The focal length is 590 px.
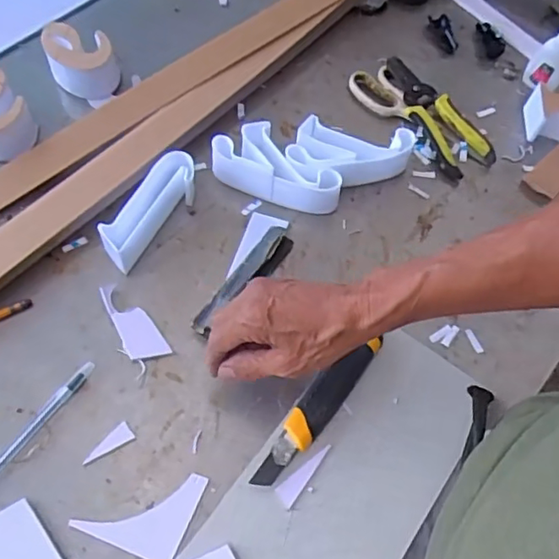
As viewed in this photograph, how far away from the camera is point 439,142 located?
0.683 meters

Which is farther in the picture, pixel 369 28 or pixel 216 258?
pixel 369 28

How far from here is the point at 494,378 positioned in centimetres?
55.3

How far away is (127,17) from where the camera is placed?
2.348 ft

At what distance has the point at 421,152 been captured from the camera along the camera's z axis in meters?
0.667

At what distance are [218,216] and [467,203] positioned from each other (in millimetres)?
270

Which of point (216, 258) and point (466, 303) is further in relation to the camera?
point (216, 258)

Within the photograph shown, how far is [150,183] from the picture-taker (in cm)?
57.5

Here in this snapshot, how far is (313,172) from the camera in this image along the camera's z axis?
597 millimetres

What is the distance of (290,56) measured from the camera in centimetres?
71.4

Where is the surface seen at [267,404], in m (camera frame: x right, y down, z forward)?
(-0.011, 0.109, 0.513)

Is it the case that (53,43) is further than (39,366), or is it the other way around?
(53,43)

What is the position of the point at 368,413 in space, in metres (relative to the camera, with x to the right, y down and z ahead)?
(0.077, 0.116, 0.509)

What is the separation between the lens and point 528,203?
63.9cm

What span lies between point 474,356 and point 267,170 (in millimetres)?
271

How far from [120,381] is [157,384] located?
0.108 ft

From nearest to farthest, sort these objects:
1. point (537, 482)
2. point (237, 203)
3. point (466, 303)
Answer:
point (537, 482) → point (466, 303) → point (237, 203)

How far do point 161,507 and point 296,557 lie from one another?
0.367ft

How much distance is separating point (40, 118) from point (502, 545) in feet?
2.022

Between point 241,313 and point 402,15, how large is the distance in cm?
55.1

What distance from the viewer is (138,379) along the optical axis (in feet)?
1.693

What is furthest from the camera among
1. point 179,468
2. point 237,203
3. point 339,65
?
point 339,65

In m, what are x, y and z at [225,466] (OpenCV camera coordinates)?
(-0.045, 0.154, 0.484)
